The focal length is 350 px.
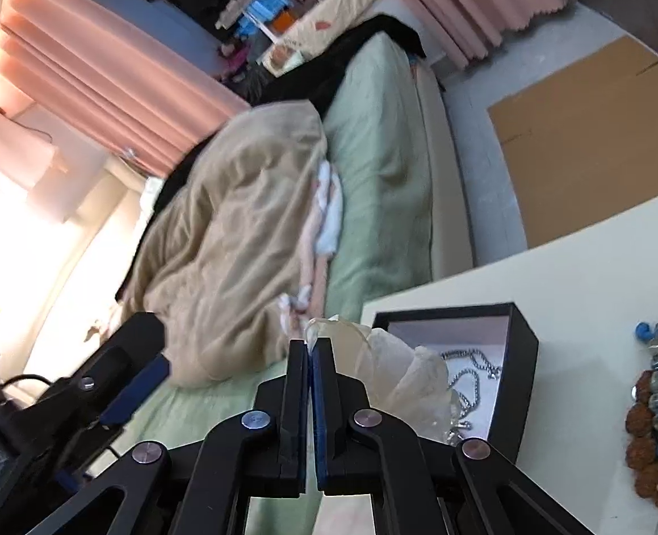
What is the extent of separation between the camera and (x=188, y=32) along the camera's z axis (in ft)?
6.23

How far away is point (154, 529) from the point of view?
0.05 metres

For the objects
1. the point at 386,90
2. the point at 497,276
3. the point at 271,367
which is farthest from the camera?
the point at 386,90

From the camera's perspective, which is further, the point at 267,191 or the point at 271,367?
the point at 267,191

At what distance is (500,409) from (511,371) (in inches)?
0.89

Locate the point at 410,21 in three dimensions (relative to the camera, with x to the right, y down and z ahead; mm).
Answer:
(365, -1030, 1183)

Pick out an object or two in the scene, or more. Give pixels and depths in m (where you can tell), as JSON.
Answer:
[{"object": "box", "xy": [524, 352], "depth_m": 0.173}, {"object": "white fabric flower ornament", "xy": [391, 363]}]

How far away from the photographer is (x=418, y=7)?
1.08 m

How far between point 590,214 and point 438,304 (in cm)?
62.3

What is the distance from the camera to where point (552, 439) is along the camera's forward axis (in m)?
0.16

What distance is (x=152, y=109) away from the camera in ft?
5.69

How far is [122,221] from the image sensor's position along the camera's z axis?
204.9cm

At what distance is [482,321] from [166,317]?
0.69 m

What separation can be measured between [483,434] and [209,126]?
6.676 feet

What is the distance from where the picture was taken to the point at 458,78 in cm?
134.9

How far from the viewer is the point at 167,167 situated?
211.3 cm

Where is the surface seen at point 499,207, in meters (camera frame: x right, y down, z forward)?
(0.460, -0.159, 0.854)

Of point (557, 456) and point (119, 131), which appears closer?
point (557, 456)
